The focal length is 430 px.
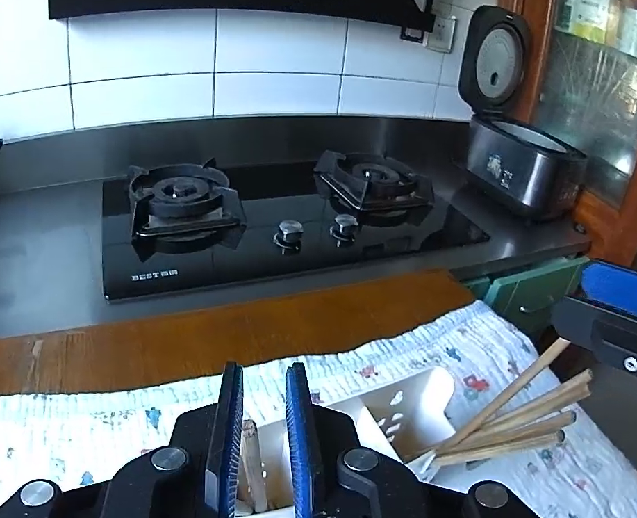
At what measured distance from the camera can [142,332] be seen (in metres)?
0.501

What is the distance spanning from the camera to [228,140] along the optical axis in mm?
974

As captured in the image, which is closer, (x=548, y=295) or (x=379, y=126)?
(x=548, y=295)

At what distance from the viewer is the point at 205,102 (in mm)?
924

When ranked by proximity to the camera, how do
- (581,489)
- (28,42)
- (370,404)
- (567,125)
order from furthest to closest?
(567,125), (28,42), (581,489), (370,404)

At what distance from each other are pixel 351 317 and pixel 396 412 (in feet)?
0.859

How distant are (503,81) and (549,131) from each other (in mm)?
232

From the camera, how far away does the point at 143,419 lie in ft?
1.278

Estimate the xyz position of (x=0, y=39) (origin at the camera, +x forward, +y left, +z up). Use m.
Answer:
(0.626, 0.648, 0.473)

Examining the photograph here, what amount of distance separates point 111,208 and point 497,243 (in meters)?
0.794

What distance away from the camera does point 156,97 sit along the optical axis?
86.9 cm

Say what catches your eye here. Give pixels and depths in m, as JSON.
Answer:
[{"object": "white caddy", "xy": [406, 410], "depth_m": 0.331}]

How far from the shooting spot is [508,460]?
399 millimetres

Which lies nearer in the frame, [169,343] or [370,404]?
[370,404]

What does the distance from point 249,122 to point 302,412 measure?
3.152ft

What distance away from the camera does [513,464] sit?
1.296 ft

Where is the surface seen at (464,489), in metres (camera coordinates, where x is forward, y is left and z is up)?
(0.368, -0.153, -0.227)

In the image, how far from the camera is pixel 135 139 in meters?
0.871
